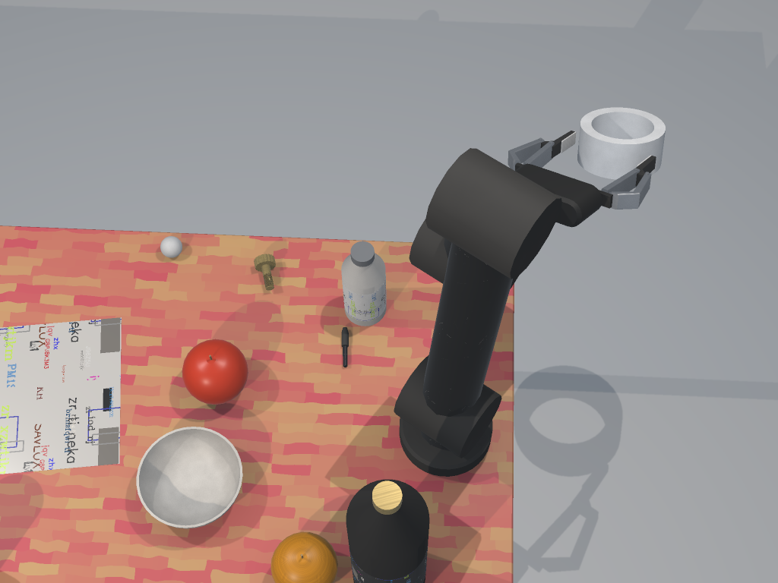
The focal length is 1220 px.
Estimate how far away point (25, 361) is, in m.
1.628
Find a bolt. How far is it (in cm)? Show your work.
Position in the image: (266, 267)
Opposite edges: (263, 254), (270, 290)
Apparent span = sqrt((270 - 263)**2 + (290 - 254)**2) = 37 px
True span ~ 5.1 cm
Distance = focal length * true span / apparent span = 1220 * 5.1 / 37 = 168.2 cm
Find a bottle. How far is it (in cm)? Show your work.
Position in the image: (388, 534)
Opposite edges: (347, 531), (428, 531)
Apparent span = 428 - 347 = 81 px
True span ~ 8.5 cm
Distance = focal length * true span / apparent span = 1220 * 8.5 / 81 = 128.0 cm
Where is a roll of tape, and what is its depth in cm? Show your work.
Position in the image: (615, 151)
Opposite edges: (579, 140), (662, 147)
Apparent span = sqrt((662 - 579)**2 + (147 - 140)**2) = 83 px
True span ~ 10.0 cm
Distance = focal length * true span / apparent span = 1220 * 10.0 / 83 = 147.0 cm
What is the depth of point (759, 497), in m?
2.160
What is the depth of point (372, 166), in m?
2.493
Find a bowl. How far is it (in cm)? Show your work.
Position in the image: (189, 477)
Opposite edges: (137, 477), (241, 477)
Apparent span = 241 - 137 = 104 px
True span ~ 13.0 cm
Distance = focal length * true span / apparent span = 1220 * 13.0 / 104 = 152.5 cm
